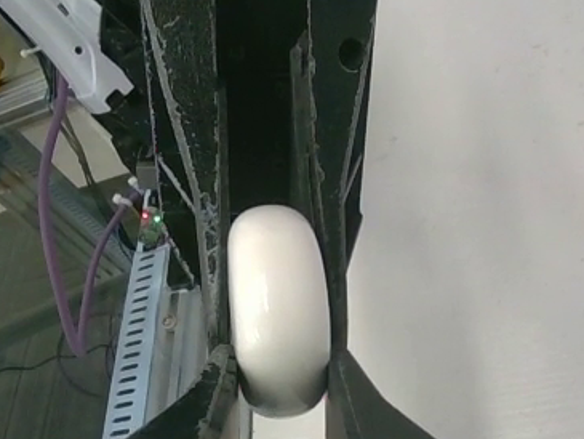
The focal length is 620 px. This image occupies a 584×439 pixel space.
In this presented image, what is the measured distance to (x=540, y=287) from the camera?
1.342 ft

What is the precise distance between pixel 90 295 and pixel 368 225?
0.26 meters

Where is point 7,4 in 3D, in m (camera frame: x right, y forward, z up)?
(-0.187, 0.421, 0.140)

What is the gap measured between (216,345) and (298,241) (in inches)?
1.33

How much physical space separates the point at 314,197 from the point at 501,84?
41.7 cm

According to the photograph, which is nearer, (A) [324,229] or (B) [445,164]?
(A) [324,229]

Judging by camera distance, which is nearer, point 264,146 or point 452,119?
point 264,146

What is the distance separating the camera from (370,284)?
1.514 feet

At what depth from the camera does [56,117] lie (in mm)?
454

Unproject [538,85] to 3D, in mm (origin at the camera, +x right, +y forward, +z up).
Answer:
(199, 514, 107)

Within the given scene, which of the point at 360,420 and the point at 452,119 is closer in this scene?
the point at 360,420

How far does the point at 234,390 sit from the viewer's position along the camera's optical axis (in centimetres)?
11.7

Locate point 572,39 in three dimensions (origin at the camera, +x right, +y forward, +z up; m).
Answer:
(0.232, 0.530, 0.148)

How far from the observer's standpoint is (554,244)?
42.4 centimetres

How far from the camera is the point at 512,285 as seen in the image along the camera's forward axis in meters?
0.42

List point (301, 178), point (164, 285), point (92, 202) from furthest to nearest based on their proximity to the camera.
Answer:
point (92, 202) → point (164, 285) → point (301, 178)

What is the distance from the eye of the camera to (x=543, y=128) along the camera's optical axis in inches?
19.14

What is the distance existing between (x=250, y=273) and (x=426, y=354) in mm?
306

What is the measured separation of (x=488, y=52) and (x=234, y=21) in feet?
1.39

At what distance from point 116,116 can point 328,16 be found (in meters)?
0.32

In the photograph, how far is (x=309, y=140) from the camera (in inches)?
6.54

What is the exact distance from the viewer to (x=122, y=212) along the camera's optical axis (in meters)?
0.61

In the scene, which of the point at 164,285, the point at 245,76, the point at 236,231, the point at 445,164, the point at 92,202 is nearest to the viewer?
the point at 236,231
